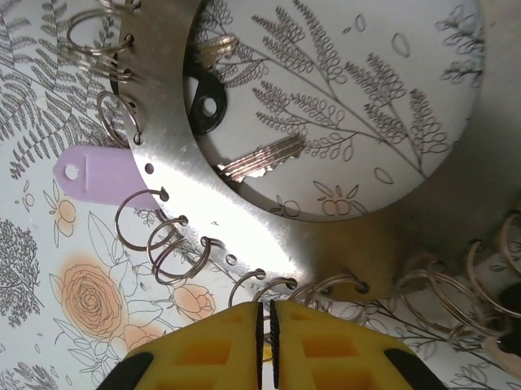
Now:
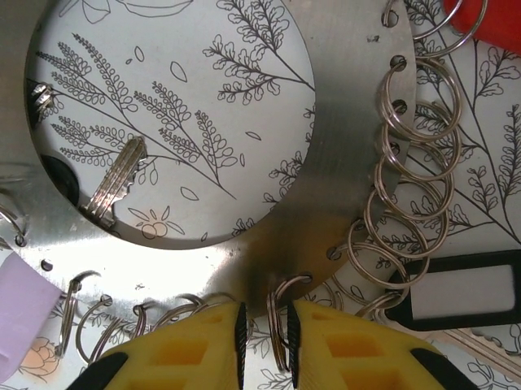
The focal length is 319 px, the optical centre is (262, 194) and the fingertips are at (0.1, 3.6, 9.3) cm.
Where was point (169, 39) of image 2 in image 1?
[399, 8]
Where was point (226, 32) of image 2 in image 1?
[470, 4]
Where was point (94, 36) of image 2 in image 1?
[314, 3]
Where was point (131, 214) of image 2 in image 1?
[315, 187]
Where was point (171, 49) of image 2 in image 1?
[398, 19]
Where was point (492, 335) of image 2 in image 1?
out of view
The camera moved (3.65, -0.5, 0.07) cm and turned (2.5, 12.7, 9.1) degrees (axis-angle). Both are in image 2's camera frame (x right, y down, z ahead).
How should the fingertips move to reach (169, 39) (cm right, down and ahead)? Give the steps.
Match in image 1: (399, 8)
Lens distortion: small
With the camera's turn undone = (399, 8) rotated by (-2.5, -12.7, -9.1) degrees = (293, 24)
Parallax in x = 293 - 169 = 124 px
Pixels from centre = 293 - 262 = 31 px
Depth = (focal length · move right - pixels from centre · move ahead) / parallax = (319 · 3.65 - 31 · 0.07) / 124 = (1164.35 - 2.17) / 124 = 1162.18 / 124 = 9.4 cm
Right of the camera = (x - centre x) · depth / focal length = (169 - 262) · 9.4 / 319 = -2.7 cm
Down from the camera = (y - centre y) · depth / focal length = (39 - 194) · 9.4 / 319 = -4.6 cm
Offset = (right, down, depth) - fingertips = (-2.7, -4.6, 9.4) - (0.1, 3.6, 9.3) = (-2.8, -8.2, 0.1) cm
Between the fingers? no
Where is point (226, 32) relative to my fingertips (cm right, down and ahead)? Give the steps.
Match in image 1: (470, 4)
Lens distortion: small
With the camera's turn undone = (470, 4) rotated by (-2.5, -12.7, -9.1) degrees = (351, 18)
Parallax in x = 351 - 226 = 125 px
Pixels from centre = 351 - 262 = 89 px
Depth = (focal length · move right - pixels from centre · move ahead) / parallax = (319 · 3.65 - 89 · 0.07) / 125 = (1164.35 - 6.23) / 125 = 1158.12 / 125 = 9.3 cm
Right of the camera = (x - centre x) · depth / focal length = (226 - 262) · 9.3 / 319 = -1.0 cm
Down from the camera = (y - centre y) · depth / focal length = (32 - 194) · 9.3 / 319 = -4.7 cm
Offset = (right, down, depth) - fingertips = (-1.0, -4.7, 9.3) - (0.1, 3.6, 9.3) = (-1.1, -8.3, 0.0) cm
Between the fingers? no
